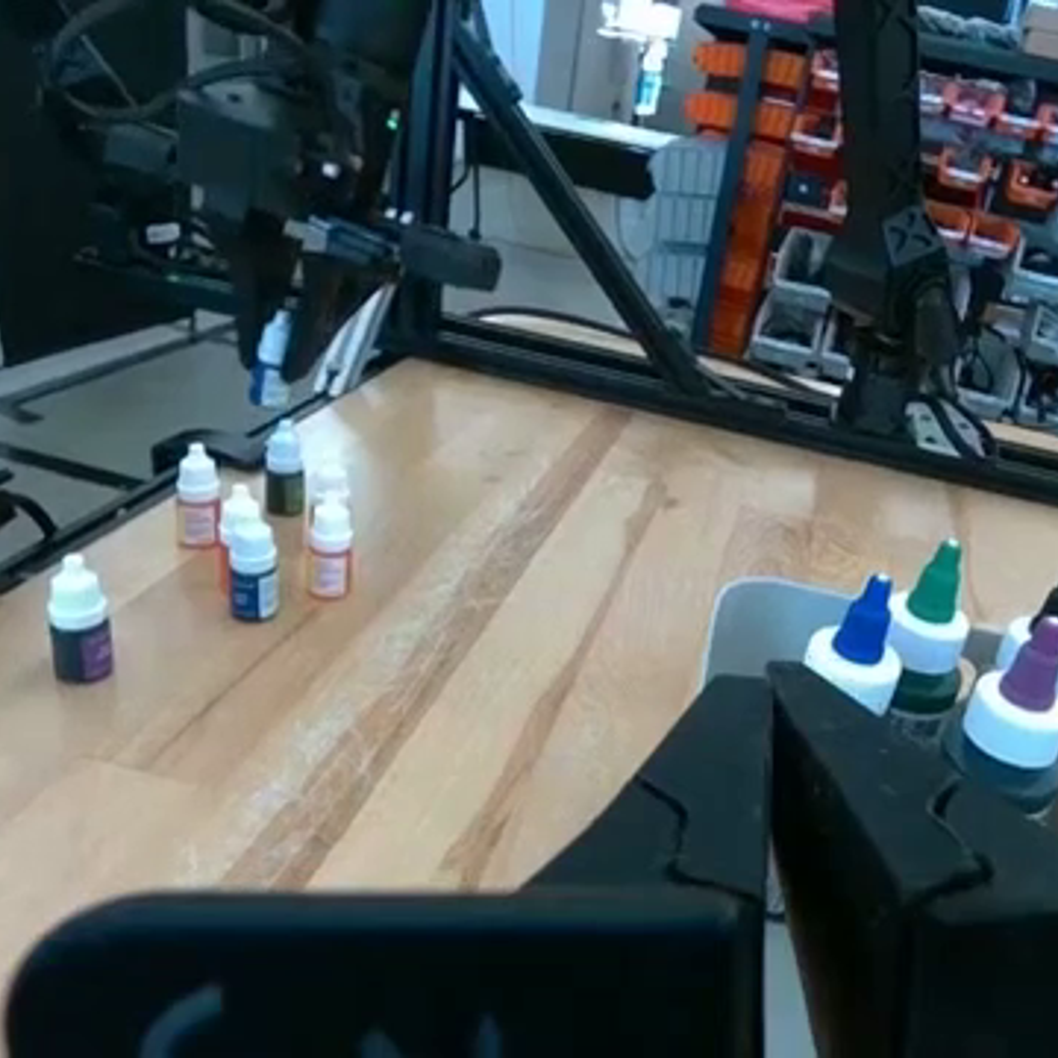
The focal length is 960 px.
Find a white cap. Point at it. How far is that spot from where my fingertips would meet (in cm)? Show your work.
Where the fingertips would meet: at (764, 696), depth ≈ 10.9 cm
White cap: at (74, 601), depth ≈ 33.6 cm
Forward = object depth - fingertip depth = 33.6 - 10.9 = 22.7 cm
Right of the fingertips ≈ -22.2 cm
Down from the fingertips ≈ 0.5 cm
Straight-line distance = sqrt(forward^2 + right^2 + down^2) = sqrt(22.7^2 + (-22.2)^2 + 0.5^2) = 31.8 cm
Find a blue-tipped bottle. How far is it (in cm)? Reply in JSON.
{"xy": [853, 659], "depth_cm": 27.4}
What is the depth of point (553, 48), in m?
4.095
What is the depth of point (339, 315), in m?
0.469
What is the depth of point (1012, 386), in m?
2.182
